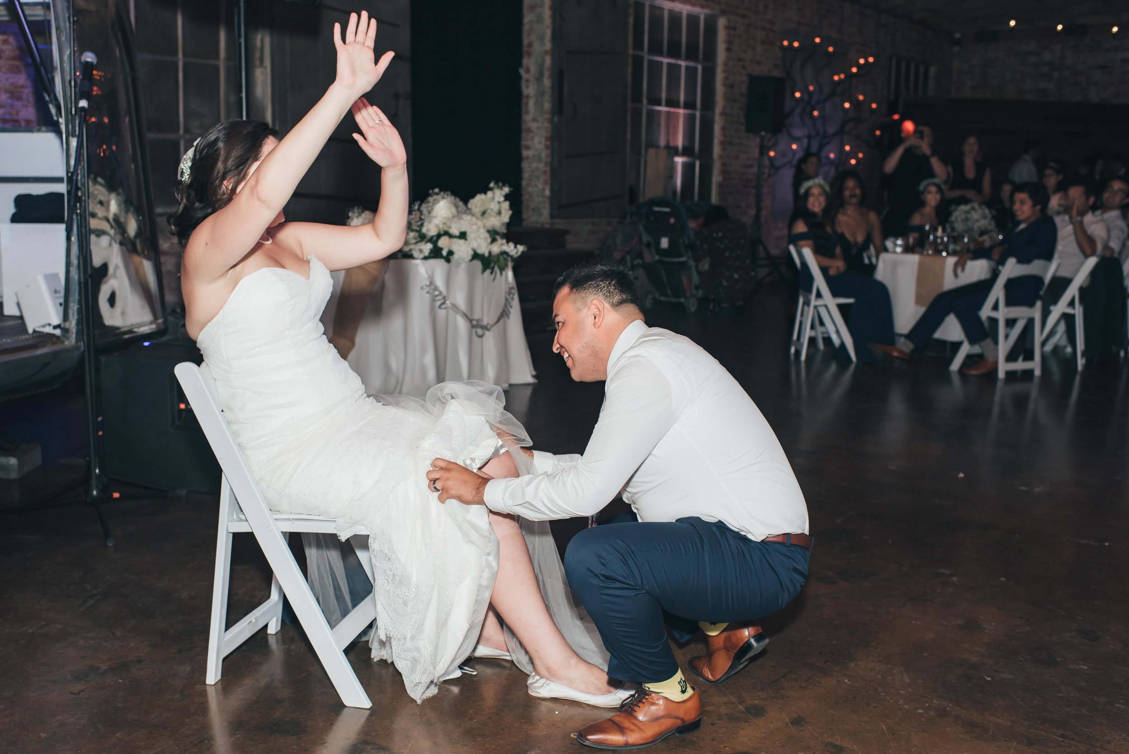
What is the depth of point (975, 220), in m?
7.180
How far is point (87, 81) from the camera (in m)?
3.348
